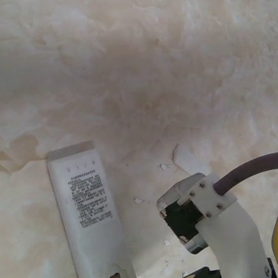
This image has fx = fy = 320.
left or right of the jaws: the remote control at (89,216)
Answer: left
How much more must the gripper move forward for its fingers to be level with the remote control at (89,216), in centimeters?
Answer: 13.2 cm
